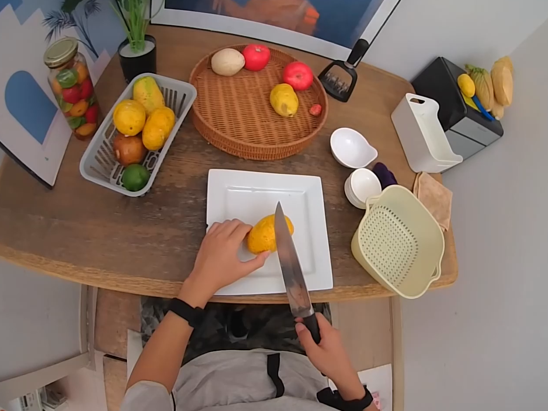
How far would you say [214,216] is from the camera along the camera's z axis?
0.490m

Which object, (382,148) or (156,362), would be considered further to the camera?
(382,148)

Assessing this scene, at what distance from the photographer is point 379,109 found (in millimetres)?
742

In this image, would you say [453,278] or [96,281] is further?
[453,278]

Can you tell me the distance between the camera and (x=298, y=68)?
1.988 feet

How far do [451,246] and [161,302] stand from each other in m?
0.767

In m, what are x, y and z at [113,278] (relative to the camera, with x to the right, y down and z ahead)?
(-0.302, 0.137, 0.421)

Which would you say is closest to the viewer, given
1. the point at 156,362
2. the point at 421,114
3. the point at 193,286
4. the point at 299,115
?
the point at 156,362

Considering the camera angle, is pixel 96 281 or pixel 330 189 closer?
pixel 96 281

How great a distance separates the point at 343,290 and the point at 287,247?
0.601ft

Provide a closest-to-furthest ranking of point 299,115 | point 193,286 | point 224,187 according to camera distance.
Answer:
point 193,286 → point 224,187 → point 299,115

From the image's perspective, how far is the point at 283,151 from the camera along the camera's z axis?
566mm

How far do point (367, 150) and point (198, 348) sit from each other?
58.6 cm

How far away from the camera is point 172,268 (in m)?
0.458

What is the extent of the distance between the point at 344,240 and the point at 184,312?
360mm

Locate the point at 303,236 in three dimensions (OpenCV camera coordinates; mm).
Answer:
(59, 61, 529)

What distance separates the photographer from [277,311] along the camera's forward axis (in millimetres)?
629

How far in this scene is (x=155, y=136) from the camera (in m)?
0.441

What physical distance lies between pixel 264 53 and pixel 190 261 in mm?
523

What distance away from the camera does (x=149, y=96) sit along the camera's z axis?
46.4 centimetres

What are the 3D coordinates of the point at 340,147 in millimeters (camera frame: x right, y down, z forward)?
(154, -135, 599)

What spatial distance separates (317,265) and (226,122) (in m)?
0.366

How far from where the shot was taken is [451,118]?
726 millimetres
